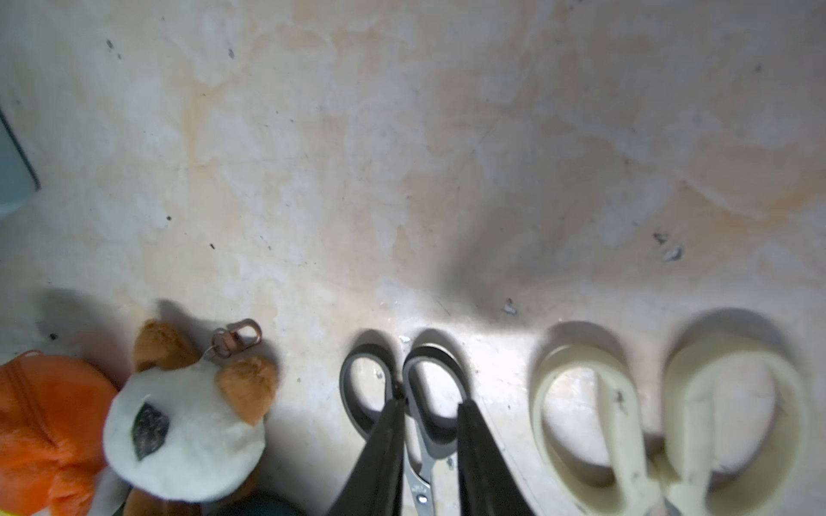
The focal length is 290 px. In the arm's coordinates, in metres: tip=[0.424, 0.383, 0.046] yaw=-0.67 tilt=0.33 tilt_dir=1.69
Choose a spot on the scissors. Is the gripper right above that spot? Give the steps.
Scissors: at (437, 437)
Going straight down, the gripper lands at: (438, 364)
Offset right in the picture ≈ 0.001 m
Offset up in the picture ≈ -0.034 m
Picture right, in the arm's axes = (cos(yaw), sin(yaw)) = (cos(-0.67), sin(-0.67)) = (0.784, -0.621)
Picture up, in the arm's axes = (-sin(yaw), cos(yaw)) = (0.621, 0.784)
Move = offset right × picture right + offset up × picture up = 0.001 × (0.784, -0.621) + (-0.034) × (0.621, 0.784) = (-0.020, -0.027) m
New position = tip + move = (0.424, 0.383) + (-0.020, -0.027) = (0.404, 0.356) m
Distance to move = √((-0.020)² + (-0.027)²) = 0.034 m
Lined up (within 0.02 m)? 0.034 ≥ 0.02, so no
